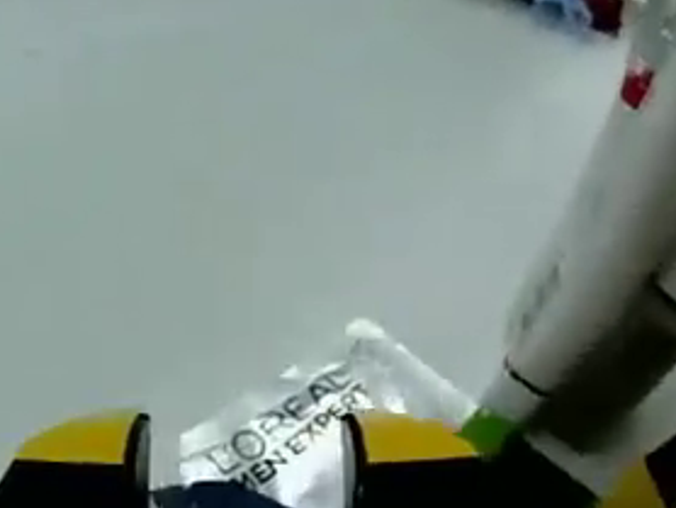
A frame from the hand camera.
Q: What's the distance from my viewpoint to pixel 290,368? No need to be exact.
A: about 20 centimeters
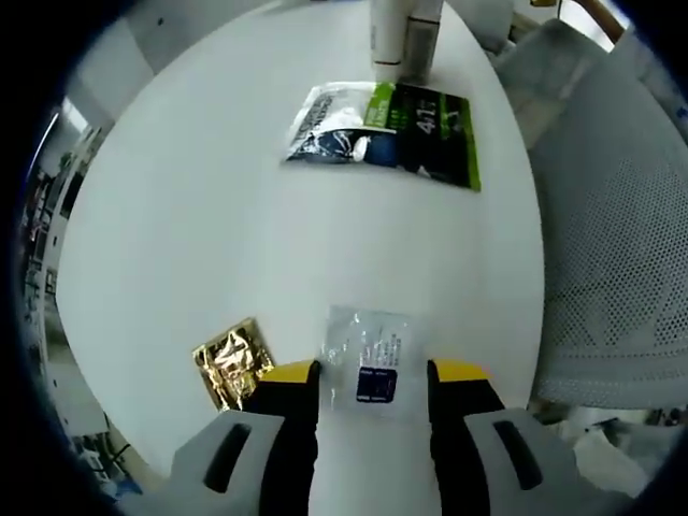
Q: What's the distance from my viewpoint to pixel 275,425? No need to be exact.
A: about 6 centimeters
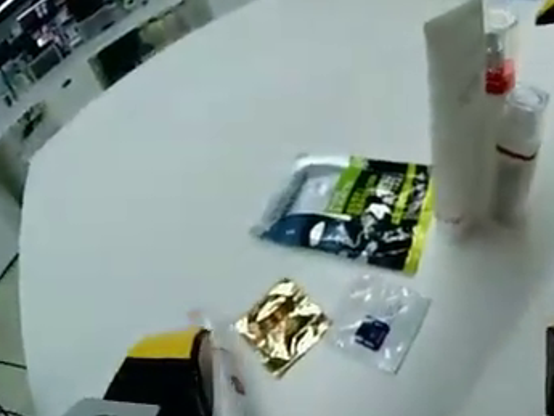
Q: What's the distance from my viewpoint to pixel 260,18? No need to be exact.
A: about 84 centimeters
